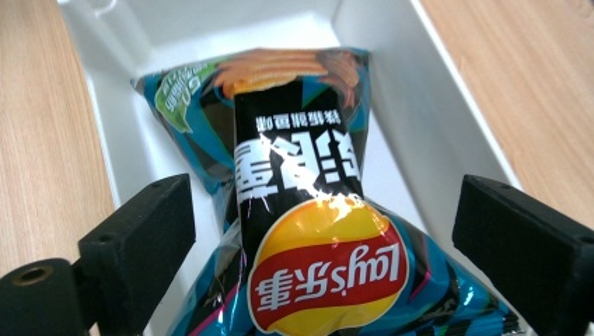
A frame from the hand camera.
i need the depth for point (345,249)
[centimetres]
10.6
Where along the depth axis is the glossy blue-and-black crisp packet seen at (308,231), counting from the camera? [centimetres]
10.3
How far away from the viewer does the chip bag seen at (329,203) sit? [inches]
4.2
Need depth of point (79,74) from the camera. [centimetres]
22.8
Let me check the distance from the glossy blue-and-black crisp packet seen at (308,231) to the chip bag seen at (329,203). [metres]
0.012
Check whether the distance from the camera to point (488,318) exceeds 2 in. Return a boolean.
true
